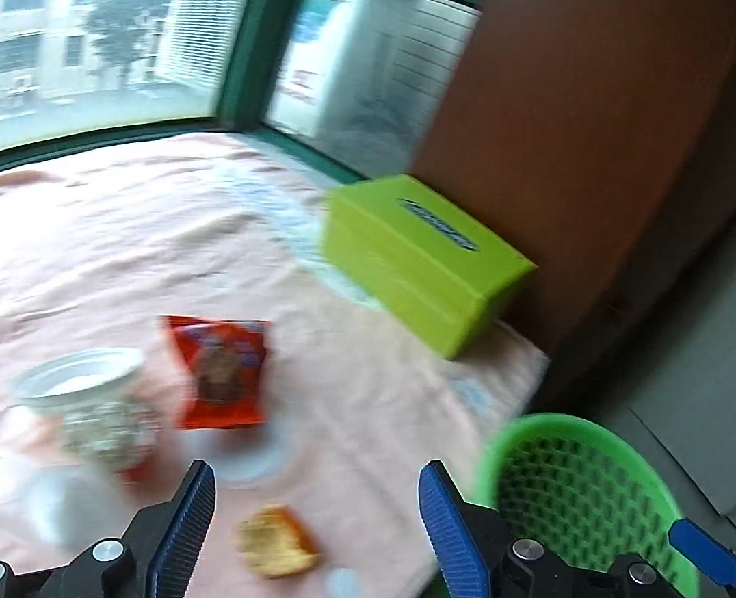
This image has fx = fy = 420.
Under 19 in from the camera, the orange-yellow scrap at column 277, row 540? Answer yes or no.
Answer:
yes
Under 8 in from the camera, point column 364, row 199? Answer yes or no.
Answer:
no
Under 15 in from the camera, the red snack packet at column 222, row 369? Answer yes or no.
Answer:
yes
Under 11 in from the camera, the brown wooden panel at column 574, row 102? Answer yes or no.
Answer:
no
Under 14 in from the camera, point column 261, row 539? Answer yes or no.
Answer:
yes
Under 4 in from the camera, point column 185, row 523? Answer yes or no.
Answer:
yes
